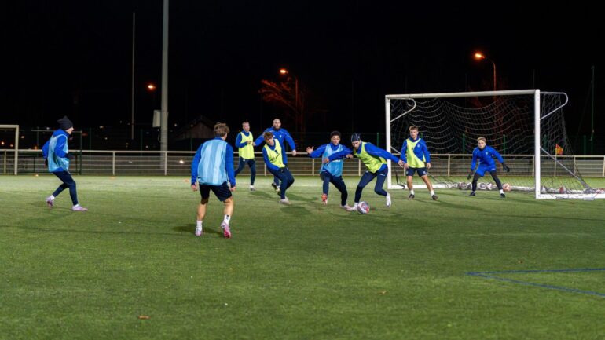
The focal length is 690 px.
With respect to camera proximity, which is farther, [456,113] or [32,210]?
[456,113]

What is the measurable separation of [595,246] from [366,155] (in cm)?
585

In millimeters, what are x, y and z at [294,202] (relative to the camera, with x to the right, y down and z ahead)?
(-207, 807, 17297)

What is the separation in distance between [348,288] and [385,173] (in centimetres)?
891

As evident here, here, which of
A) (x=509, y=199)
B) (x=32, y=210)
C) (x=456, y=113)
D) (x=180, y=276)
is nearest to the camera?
(x=180, y=276)

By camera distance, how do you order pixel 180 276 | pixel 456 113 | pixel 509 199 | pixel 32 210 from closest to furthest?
pixel 180 276
pixel 32 210
pixel 509 199
pixel 456 113

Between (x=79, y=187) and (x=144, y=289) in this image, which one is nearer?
(x=144, y=289)

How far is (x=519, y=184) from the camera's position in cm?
2928

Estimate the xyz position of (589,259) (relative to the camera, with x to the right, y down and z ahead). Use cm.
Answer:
(349, 109, 838)

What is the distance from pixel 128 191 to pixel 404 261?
1411 centimetres

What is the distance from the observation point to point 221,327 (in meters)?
5.01

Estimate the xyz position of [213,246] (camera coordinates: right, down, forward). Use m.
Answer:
(-1.21, 1.04, 9.34)

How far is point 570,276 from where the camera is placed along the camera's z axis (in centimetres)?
720

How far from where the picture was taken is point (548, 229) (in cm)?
1165

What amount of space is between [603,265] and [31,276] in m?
6.25

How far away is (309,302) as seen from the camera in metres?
5.82

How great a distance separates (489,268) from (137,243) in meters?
4.75

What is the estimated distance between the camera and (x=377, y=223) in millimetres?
12555

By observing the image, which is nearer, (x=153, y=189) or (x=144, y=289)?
(x=144, y=289)

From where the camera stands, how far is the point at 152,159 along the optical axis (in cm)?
3603

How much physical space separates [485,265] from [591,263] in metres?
1.31

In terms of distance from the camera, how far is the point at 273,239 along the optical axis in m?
10.1

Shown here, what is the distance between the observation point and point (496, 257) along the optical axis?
8.44 meters
